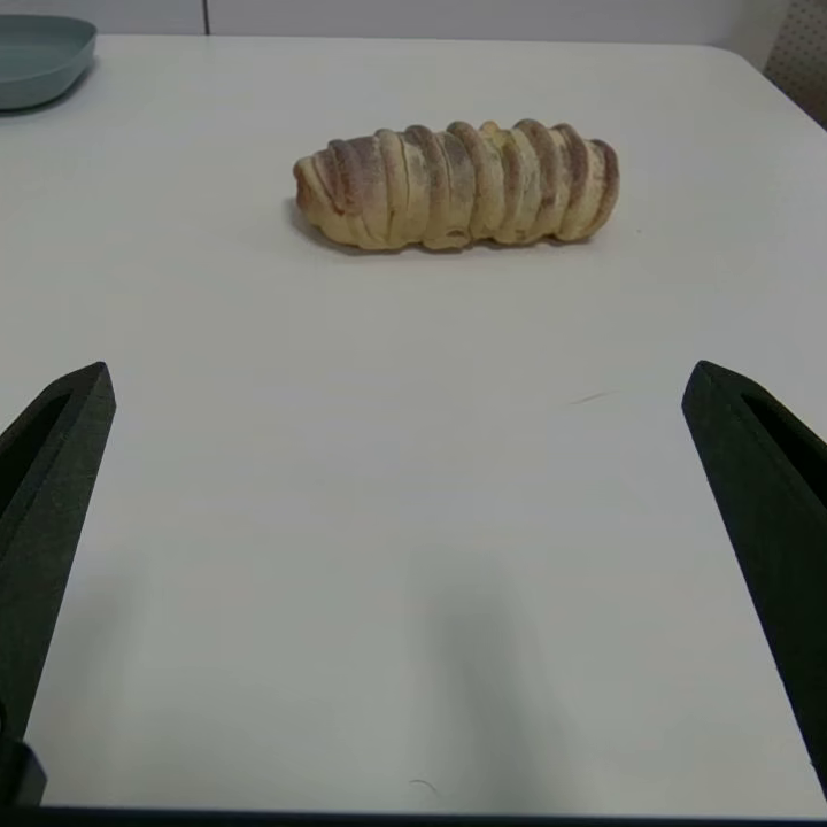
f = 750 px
Please estimate the real-world length of the striped shell, taking its longest visible dimension. Use centimeters. No need to be exact. 14 cm
The striped shell is how far from the camera? Use centimeters. No need to be exact. 33 cm
Test: the striped shell width greater than 4 cm? yes
